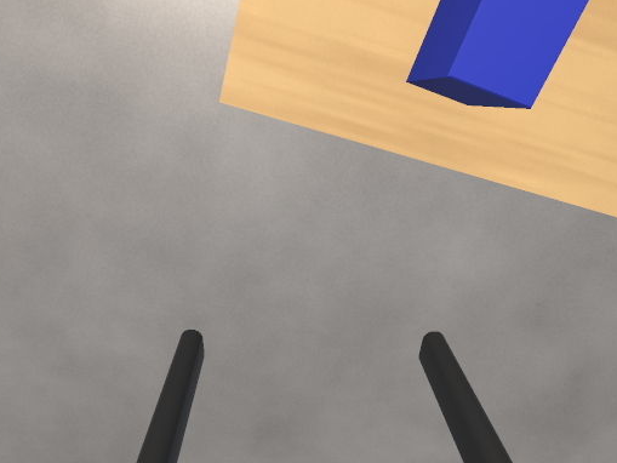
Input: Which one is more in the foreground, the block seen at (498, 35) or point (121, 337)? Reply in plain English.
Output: That's the block seen at (498, 35).
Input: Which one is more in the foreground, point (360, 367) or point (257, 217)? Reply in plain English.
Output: That's point (257, 217).
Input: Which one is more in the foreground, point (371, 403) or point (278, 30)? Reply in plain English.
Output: That's point (278, 30).
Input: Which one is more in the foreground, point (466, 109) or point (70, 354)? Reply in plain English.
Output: That's point (466, 109).
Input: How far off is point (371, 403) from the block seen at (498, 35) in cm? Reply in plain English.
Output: Roughly 14.6 cm.
